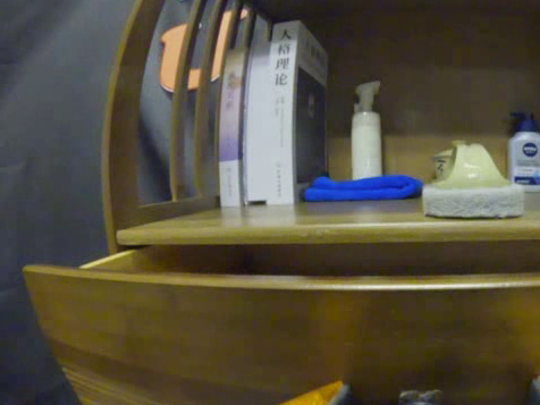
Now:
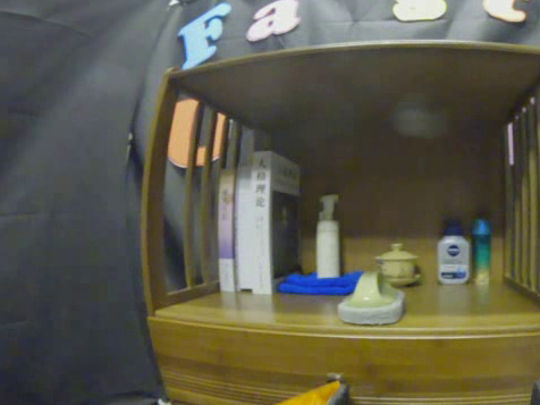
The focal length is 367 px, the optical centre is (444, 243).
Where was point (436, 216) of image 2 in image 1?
[501, 112]
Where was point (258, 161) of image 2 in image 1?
[280, 33]
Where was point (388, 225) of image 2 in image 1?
[441, 123]
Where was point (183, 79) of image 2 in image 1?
out of view
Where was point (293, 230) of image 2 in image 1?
[319, 127]
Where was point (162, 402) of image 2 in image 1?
hidden
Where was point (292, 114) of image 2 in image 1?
out of view
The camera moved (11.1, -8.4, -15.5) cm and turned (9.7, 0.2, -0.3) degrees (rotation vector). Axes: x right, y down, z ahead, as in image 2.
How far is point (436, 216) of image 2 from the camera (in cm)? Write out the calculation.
Same point in image 1: (501, 112)
Lens distortion: too large to triangulate
Estimated depth: about 74.4 cm
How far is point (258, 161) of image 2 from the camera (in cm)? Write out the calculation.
Same point in image 1: (280, 33)
Lens distortion: too large to triangulate
Estimated depth: about 55.7 cm
